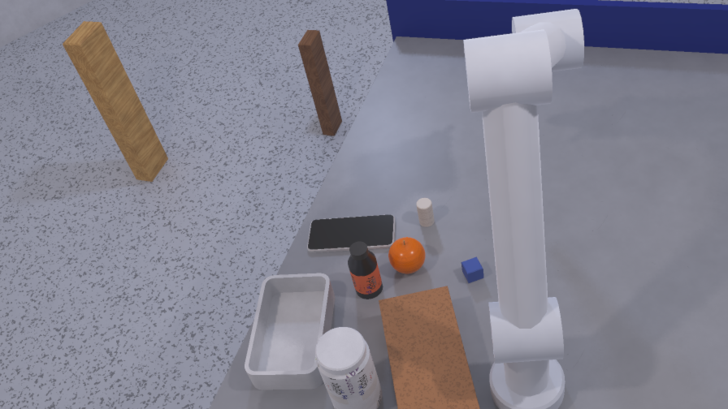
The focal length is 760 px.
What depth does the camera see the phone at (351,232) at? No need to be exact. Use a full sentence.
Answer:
The image puts the phone at (351,232) at a depth of 5ft.
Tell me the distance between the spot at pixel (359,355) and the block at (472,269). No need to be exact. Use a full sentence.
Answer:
Measured point to point, the spot at pixel (359,355) and the block at (472,269) are 1ft apart.
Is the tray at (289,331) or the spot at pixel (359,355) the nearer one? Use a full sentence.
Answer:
Of the tray at (289,331) and the spot at pixel (359,355), the one in front from the camera's view is the spot at pixel (359,355).
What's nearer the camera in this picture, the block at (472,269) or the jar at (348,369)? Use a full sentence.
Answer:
Comparing how far the block at (472,269) and the jar at (348,369) are from the camera, the nearer is the jar.
